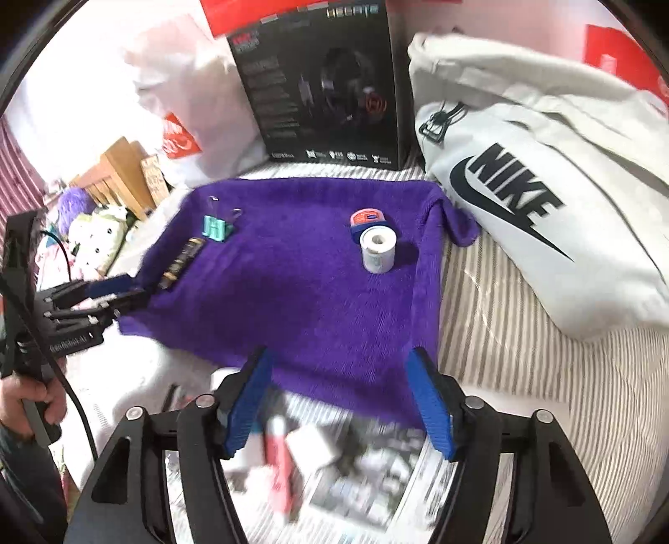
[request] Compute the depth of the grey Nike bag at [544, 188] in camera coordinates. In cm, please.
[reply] about 13.7 cm
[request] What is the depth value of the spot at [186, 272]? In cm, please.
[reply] about 27.4 cm
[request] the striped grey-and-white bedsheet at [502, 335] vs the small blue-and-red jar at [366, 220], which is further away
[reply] the small blue-and-red jar
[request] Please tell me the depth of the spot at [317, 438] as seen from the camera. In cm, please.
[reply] about 14.3 cm
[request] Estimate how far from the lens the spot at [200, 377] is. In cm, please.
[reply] about 20.4 cm
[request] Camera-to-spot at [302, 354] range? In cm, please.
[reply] about 19.8 cm
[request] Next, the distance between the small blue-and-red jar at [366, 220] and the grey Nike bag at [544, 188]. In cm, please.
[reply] about 16.3 cm
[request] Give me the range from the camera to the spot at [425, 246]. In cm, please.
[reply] about 20.4 cm
